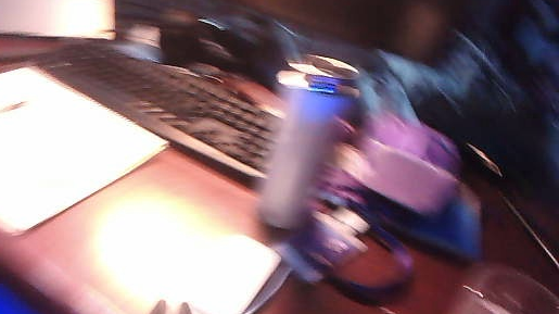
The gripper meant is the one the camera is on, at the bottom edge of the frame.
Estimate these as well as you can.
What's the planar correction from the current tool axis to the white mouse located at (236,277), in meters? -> You'd move 0.021 meters right and 0.296 meters down.
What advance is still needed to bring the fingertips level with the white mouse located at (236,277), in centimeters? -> That'd be 27.8 centimeters.
